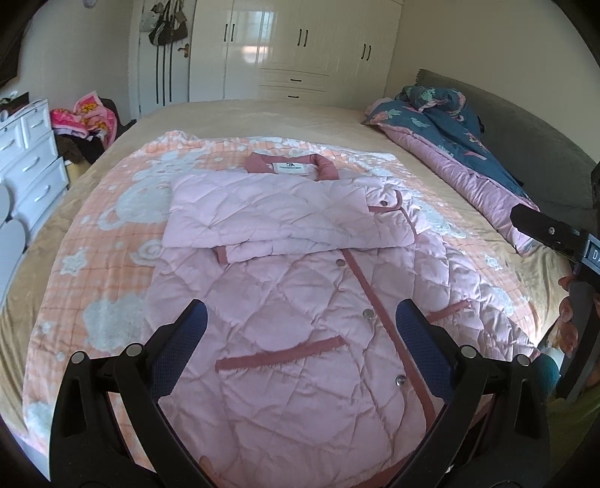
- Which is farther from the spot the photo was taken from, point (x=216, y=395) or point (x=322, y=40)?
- It would be point (x=322, y=40).
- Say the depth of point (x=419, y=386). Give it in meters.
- The depth is 0.203 m.
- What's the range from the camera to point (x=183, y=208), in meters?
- About 0.331 m.
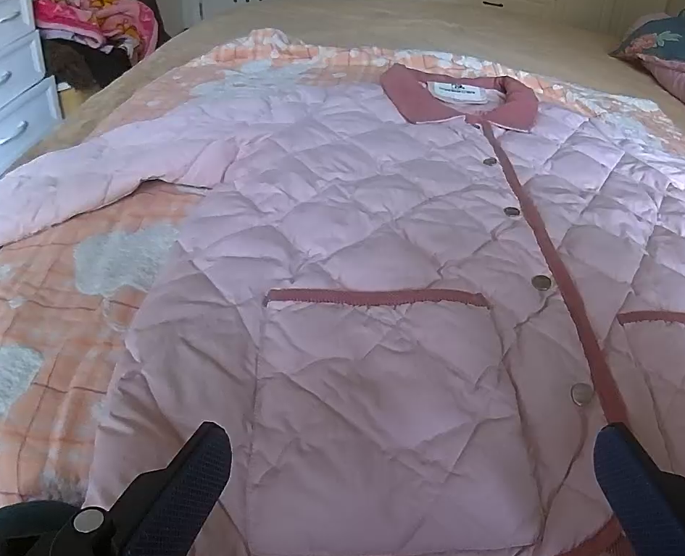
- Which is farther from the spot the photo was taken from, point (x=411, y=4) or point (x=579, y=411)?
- It would be point (x=411, y=4).
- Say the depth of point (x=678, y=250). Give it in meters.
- The depth is 0.336 m.
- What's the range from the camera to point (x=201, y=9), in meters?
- About 2.883 m.
